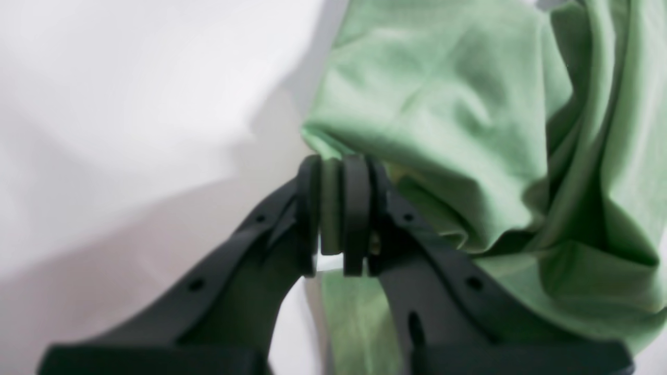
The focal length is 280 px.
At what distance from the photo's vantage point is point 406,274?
8.0 cm

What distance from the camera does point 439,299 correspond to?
0.209 feet

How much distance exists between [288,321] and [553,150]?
164 millimetres

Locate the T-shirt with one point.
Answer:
(443, 104)

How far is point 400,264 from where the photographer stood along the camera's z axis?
0.08 metres

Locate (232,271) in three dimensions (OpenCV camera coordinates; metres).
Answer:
(-0.024, 0.019, 0.065)

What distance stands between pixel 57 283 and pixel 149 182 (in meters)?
0.07

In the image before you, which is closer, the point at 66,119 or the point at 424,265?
the point at 424,265

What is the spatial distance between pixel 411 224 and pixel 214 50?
0.409 ft

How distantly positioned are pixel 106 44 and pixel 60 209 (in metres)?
0.08

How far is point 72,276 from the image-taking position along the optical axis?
0.14 m

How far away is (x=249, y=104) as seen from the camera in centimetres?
13.8

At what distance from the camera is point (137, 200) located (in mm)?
137

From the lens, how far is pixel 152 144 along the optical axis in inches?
5.38

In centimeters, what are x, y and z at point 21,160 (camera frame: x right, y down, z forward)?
(-15.3, -1.5, 13.3)

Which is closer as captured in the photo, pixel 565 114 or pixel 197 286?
pixel 197 286

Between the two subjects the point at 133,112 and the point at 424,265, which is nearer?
the point at 424,265

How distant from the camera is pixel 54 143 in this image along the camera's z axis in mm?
134
